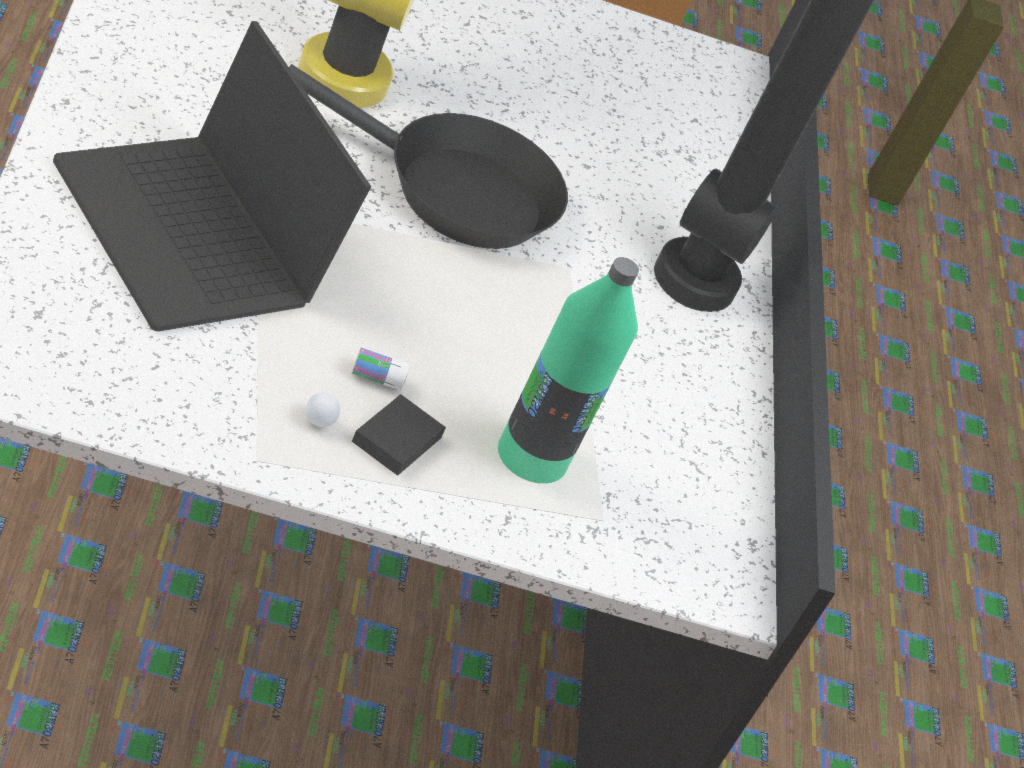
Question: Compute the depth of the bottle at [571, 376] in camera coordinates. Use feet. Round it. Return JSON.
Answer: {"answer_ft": 8}

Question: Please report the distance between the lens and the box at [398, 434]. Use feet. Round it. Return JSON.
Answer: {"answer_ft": 8}

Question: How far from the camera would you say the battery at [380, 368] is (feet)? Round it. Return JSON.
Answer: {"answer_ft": 8}

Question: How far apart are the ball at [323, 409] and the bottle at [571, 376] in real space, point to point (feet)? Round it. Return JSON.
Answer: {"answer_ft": 1}

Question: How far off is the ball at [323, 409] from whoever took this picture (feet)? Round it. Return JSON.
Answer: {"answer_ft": 8}

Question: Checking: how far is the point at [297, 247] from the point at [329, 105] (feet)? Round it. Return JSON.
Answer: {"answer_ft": 1}

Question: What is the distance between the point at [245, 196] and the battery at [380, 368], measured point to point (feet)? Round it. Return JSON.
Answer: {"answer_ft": 1}

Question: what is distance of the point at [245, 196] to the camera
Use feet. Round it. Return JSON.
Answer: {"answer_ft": 9}

